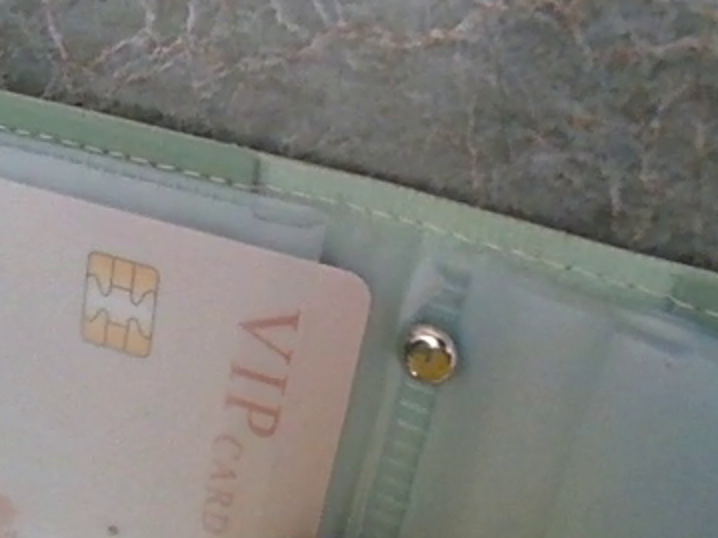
- Tell me how far into the scene the pale pink credit card at 109,435 sits, measured from the camera.
- 9.5 cm
- The surface at 343,245: more than 4 cm from the lens or not? Answer yes or no.
- Yes
- I want to know how far the surface at 479,205 is from the camera.
- 8.2 cm
